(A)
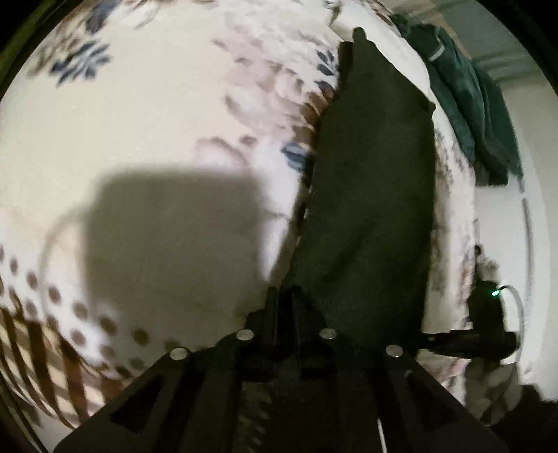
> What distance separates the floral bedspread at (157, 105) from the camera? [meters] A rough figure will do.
Approximately 0.10 m.
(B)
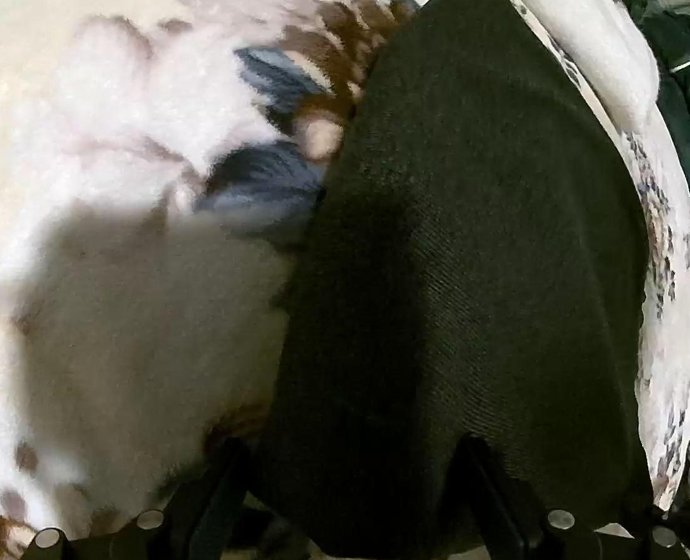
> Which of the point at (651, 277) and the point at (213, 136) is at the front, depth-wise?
The point at (213, 136).
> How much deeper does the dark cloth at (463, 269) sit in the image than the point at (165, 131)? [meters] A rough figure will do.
Approximately 0.02 m.
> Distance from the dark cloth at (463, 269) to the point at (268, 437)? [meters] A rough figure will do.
Approximately 0.08 m.
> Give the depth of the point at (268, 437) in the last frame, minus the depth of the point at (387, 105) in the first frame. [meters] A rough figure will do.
-0.12 m.
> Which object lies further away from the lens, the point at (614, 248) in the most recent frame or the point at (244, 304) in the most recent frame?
The point at (614, 248) in the most recent frame.
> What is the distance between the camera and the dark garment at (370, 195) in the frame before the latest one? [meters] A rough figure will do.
Approximately 0.18 m.
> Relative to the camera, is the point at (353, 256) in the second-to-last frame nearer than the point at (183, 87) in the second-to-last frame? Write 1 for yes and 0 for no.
0
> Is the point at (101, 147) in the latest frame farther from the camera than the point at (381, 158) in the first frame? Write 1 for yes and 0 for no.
0
